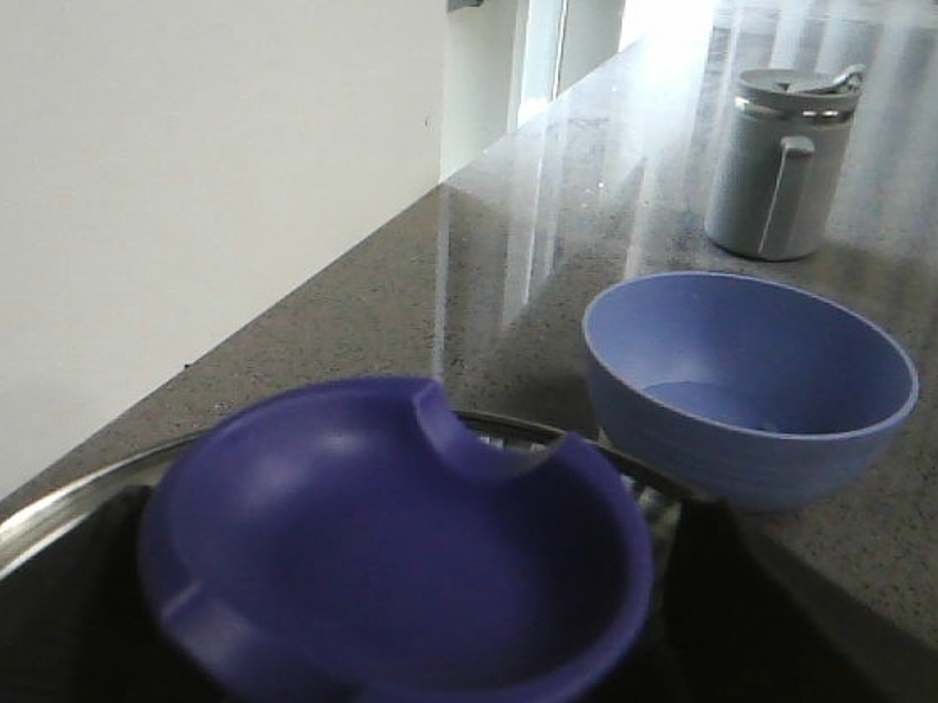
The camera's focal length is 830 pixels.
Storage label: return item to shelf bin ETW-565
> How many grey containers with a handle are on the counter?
Just one
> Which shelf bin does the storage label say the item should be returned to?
The item should be returned to shelf bin ETW-565.
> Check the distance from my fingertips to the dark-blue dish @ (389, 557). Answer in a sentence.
The dark-blue dish @ (389, 557) is located 0.7 cm from the end effector's fingertips.
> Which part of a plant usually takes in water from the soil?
The roots
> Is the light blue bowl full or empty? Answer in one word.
Empty
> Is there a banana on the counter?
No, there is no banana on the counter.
